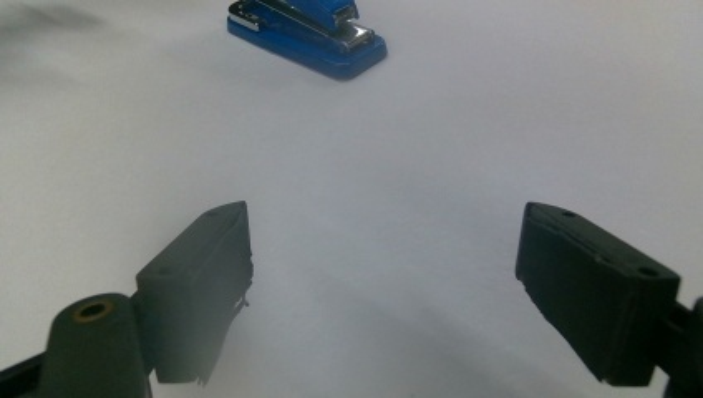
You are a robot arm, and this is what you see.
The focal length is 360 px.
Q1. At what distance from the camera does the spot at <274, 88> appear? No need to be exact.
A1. 23 centimeters

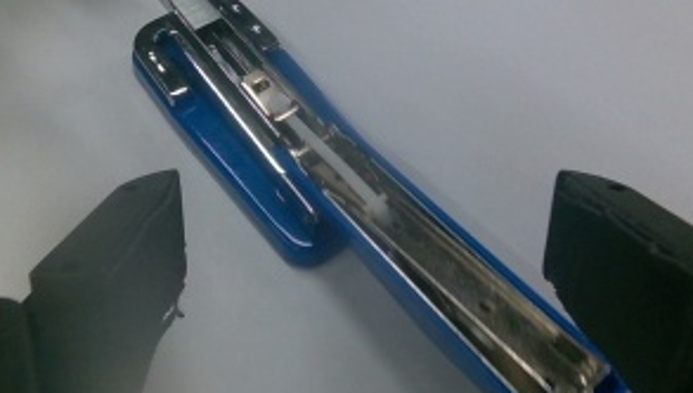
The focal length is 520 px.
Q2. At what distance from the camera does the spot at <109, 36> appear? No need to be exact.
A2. 24 centimeters

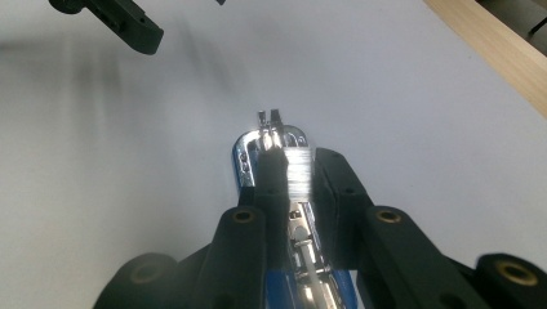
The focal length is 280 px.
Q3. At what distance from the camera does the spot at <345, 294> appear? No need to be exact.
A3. 14 centimeters

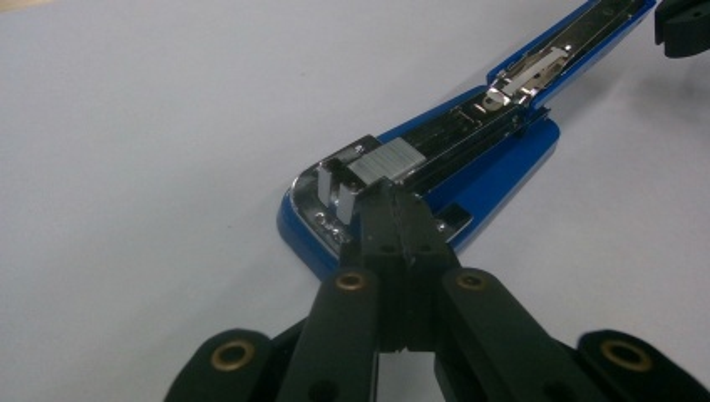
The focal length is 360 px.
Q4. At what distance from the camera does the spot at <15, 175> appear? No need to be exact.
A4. 14 centimeters

